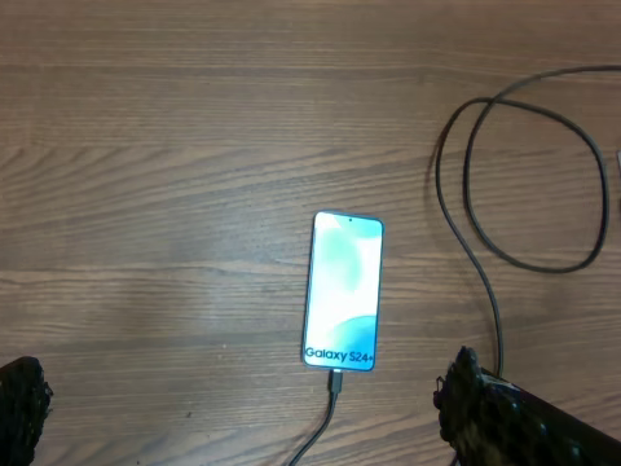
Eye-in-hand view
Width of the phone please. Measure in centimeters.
7.4 cm
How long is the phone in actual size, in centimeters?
15.8 cm
